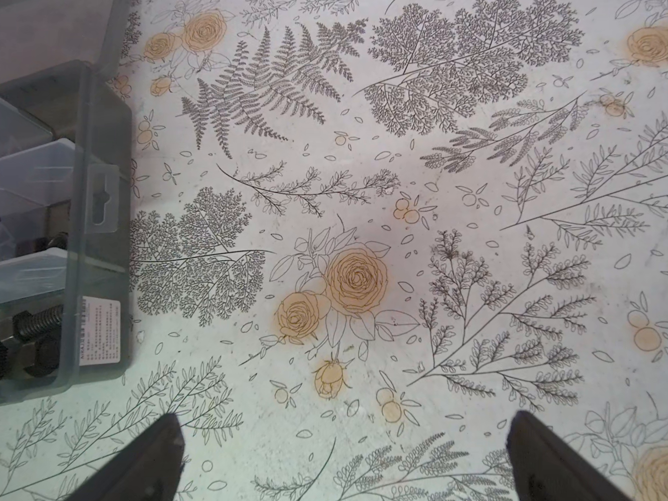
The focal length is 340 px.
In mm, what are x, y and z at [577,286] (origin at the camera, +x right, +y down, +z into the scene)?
(136, 18, 183)

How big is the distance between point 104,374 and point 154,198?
0.114 m

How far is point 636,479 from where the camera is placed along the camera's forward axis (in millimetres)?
159

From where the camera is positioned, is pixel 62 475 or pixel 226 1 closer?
pixel 62 475

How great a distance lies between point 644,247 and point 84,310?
1.021 feet

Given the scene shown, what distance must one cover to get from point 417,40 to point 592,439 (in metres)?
0.255

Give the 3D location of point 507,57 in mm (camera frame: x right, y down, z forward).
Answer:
(120, -125, 225)

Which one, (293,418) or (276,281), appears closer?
(293,418)

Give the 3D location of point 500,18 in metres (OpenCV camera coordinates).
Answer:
(0.120, -0.157, 0.233)

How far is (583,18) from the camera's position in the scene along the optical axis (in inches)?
8.71

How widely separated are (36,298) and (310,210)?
20.0 centimetres

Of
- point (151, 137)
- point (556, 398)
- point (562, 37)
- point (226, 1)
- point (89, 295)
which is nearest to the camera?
point (556, 398)

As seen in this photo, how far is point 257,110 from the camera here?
0.253 meters

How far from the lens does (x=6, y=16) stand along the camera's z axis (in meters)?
0.335

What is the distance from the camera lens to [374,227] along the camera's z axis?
214mm

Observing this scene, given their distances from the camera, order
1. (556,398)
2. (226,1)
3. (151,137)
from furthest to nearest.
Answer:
(226,1) > (151,137) > (556,398)

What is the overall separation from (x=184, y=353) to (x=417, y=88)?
0.745 ft

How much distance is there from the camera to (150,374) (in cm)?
21.9

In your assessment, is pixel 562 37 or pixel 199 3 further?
pixel 199 3

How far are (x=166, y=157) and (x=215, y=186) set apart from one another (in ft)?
0.162

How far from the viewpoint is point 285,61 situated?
0.851ft

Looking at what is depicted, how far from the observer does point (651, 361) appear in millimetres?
168

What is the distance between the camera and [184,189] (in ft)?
0.814
